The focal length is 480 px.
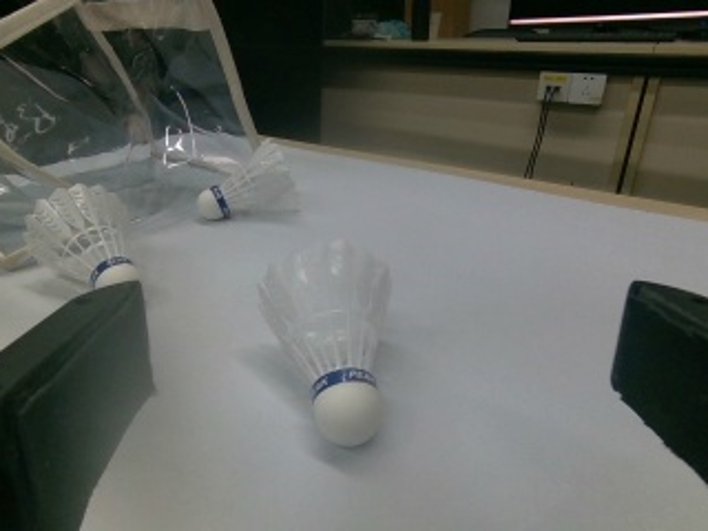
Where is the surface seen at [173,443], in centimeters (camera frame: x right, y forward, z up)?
(-7.0, 18.3, -6.9)

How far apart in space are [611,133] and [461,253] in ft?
4.313

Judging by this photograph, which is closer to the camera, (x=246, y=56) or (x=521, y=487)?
(x=521, y=487)

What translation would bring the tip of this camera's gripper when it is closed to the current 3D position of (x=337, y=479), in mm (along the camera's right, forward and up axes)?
(-10, 56, -69)

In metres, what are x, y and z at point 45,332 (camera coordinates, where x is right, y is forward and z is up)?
(-0.043, 0.065, -0.009)

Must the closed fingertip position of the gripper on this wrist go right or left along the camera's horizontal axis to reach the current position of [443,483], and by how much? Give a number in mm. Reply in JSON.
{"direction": "right", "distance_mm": 27}

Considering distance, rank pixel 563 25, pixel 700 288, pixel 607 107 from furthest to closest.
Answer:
pixel 563 25
pixel 607 107
pixel 700 288

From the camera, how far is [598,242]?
35.0 centimetres

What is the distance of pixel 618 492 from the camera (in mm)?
165

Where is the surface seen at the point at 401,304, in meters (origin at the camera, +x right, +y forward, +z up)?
(0.027, 0.275, -0.022)

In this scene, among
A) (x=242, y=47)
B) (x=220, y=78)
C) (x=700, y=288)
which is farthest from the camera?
(x=242, y=47)

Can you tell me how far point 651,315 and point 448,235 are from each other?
0.944ft

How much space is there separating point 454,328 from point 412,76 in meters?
1.581

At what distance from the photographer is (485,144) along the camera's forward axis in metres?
1.613

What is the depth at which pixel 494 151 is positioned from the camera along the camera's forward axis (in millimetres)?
1606

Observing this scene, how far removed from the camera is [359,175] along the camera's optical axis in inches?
19.55

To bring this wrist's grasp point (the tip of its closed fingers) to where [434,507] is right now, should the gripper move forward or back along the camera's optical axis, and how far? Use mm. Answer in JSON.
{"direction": "forward", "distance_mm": 46}

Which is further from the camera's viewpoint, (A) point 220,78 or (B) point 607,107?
(B) point 607,107

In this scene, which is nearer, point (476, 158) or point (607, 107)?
point (607, 107)

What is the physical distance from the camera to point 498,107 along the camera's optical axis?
5.060 feet

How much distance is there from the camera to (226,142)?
1.412 feet

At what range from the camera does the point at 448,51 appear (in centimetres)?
156.9

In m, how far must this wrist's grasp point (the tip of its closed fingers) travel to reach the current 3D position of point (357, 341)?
0.084

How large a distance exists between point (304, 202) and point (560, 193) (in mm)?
274

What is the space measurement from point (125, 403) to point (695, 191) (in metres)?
1.617

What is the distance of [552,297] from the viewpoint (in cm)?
28.2

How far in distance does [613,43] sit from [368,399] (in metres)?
1.477
